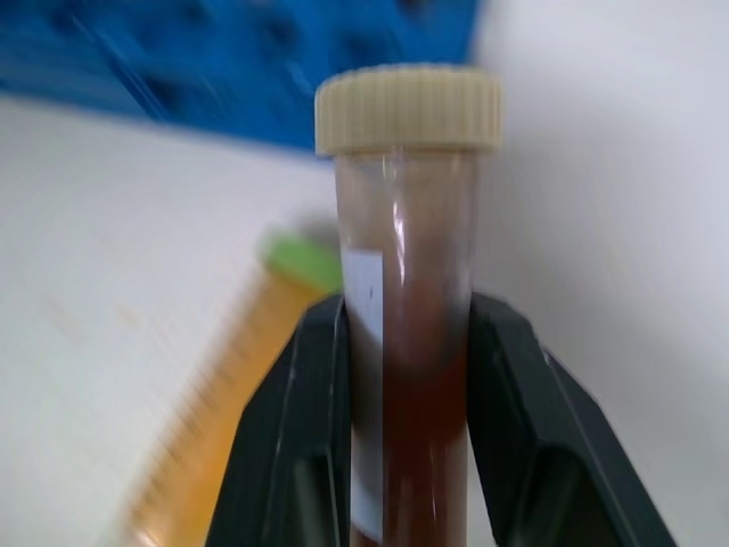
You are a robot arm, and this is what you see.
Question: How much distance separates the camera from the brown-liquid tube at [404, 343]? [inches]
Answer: approximately 3.0 in

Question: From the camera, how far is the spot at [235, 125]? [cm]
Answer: approximately 18.4 cm

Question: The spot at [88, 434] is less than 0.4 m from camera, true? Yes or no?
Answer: yes

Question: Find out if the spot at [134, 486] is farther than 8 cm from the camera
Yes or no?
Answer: yes

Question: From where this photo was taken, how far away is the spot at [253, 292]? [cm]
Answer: approximately 17.3 cm

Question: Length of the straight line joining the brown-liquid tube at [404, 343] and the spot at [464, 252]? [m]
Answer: approximately 0.019 m

